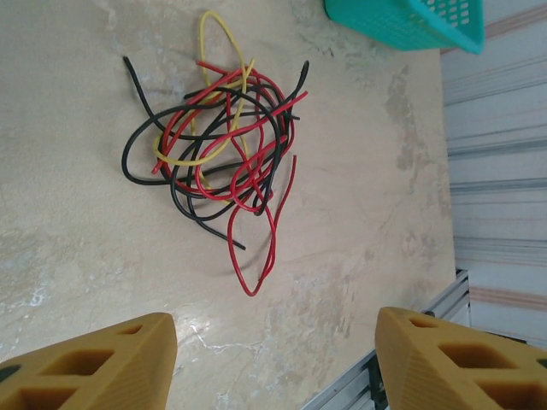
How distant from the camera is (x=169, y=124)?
0.231 m

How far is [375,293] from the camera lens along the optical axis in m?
0.442

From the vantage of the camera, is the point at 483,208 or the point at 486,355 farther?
the point at 483,208

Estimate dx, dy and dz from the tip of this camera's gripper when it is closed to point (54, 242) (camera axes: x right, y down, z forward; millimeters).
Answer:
(-127, -11, 99)

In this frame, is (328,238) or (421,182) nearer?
(328,238)

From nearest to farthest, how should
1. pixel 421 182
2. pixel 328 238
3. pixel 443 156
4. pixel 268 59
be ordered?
pixel 268 59 → pixel 328 238 → pixel 421 182 → pixel 443 156

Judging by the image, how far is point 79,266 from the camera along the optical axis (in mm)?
202

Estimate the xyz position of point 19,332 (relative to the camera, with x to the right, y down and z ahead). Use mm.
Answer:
(-137, 71, 181)

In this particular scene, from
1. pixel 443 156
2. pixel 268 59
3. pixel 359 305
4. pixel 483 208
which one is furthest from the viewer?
pixel 483 208

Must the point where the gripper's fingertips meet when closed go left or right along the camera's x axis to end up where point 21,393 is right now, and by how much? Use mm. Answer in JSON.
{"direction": "left", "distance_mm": 45}

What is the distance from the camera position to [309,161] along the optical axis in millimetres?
355

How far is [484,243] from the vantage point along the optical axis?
68.0 cm

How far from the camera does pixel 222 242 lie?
0.903 ft

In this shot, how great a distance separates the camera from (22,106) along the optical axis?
18.4 cm

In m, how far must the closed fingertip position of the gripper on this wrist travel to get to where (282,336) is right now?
0.246

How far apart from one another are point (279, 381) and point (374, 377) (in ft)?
0.565

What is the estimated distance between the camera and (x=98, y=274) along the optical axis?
0.209m

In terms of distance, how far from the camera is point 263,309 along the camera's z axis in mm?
304

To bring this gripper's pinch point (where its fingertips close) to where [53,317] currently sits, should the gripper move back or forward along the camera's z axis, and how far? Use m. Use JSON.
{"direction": "forward", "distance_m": 0.098}

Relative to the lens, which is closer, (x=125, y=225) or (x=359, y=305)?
(x=125, y=225)

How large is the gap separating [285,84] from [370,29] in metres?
0.155

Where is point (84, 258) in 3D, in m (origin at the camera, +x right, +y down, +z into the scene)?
(-0.115, 0.034, 0.204)

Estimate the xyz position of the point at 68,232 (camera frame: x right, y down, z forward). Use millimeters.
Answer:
(-121, 18, 198)

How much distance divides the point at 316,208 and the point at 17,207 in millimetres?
261

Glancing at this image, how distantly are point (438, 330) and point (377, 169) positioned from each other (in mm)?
402

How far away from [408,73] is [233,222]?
42.4 cm

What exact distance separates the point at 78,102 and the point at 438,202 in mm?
589
